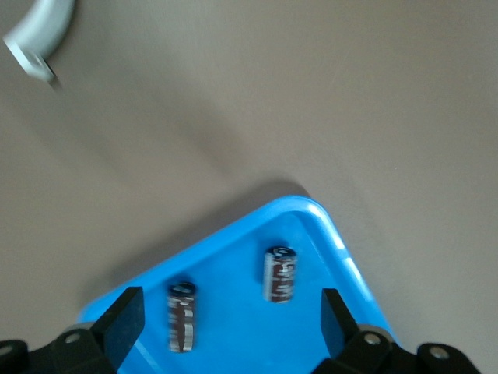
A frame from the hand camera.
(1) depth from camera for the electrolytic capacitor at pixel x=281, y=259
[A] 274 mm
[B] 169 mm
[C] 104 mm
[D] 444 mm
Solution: [A]
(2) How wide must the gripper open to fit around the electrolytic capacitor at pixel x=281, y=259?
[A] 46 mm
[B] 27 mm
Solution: [B]
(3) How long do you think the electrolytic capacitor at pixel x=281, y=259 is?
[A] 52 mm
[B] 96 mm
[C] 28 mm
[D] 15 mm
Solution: [A]
